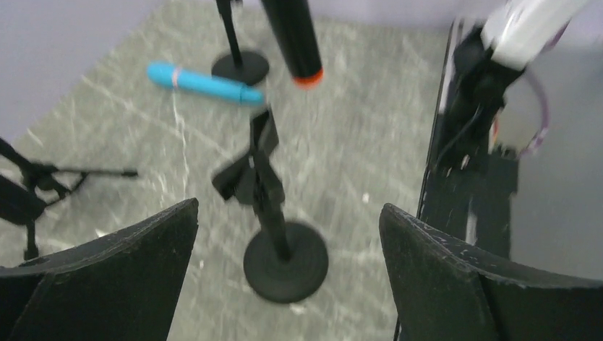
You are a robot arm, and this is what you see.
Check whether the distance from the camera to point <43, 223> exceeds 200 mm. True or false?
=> true
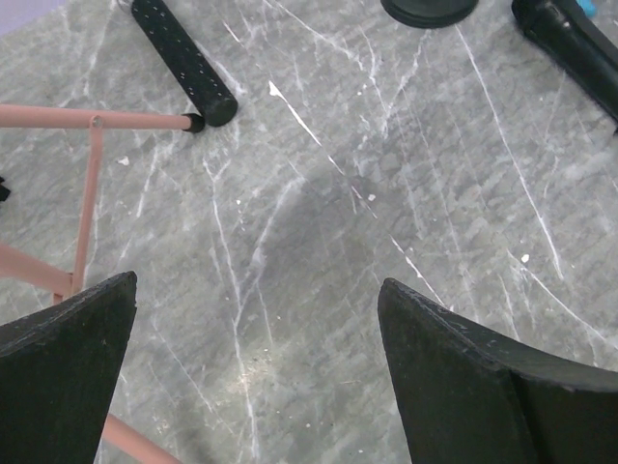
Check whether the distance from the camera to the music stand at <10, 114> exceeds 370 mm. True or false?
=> false
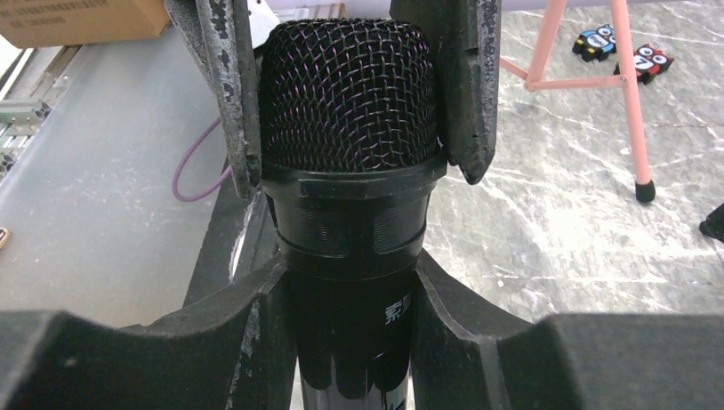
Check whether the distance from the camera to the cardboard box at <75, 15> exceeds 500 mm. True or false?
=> true
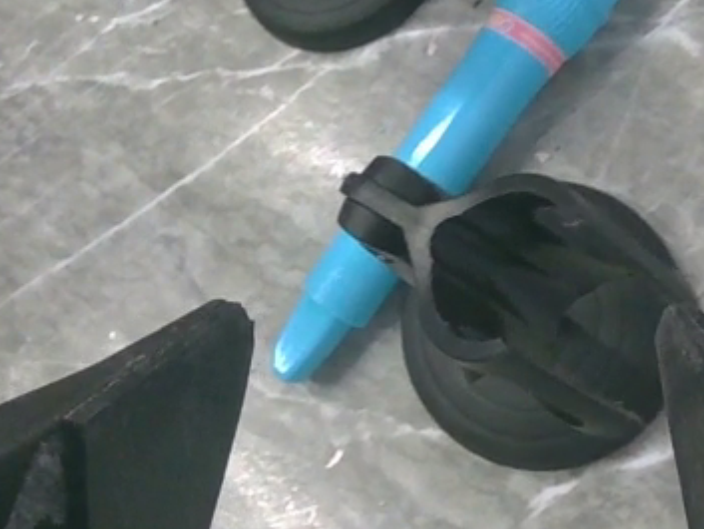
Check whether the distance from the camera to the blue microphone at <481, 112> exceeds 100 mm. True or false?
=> true
